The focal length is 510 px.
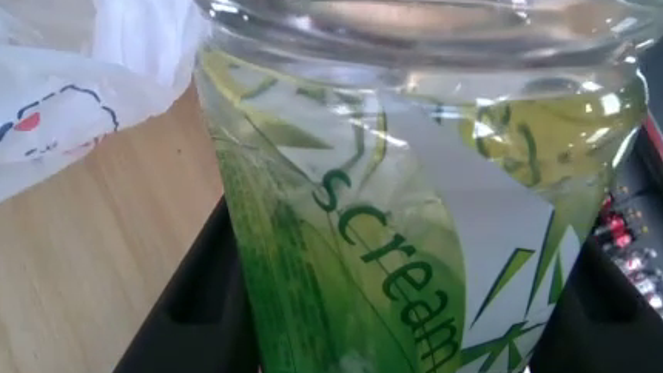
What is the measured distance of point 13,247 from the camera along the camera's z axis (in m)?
0.23

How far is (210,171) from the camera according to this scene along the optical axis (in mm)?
414

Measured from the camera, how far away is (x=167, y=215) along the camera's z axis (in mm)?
335

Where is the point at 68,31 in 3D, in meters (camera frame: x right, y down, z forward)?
(-0.146, -0.086, 0.287)

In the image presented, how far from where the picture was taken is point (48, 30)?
0.28 meters

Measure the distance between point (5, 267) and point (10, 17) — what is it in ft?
0.45

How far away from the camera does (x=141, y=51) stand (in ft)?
0.88

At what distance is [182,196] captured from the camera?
0.36 metres

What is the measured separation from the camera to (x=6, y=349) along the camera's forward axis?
0.20 m

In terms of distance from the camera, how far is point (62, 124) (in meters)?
0.20

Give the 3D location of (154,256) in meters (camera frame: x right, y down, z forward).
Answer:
(-0.105, 0.042, 0.304)

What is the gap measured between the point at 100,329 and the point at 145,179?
118mm
